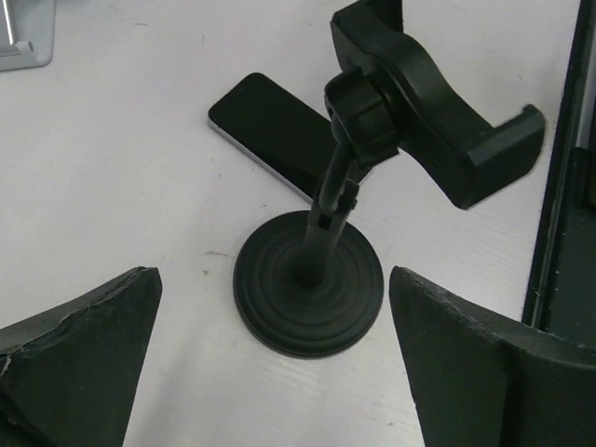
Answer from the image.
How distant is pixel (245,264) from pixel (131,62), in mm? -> approx 240 mm
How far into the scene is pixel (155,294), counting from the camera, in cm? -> Roughly 14.8 cm.
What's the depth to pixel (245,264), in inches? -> Maybe 11.8 in.
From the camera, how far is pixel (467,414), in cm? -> Somewhere near 9.0 cm.
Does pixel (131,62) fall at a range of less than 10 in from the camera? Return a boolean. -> false
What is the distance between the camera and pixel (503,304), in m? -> 0.310 m, roughly.
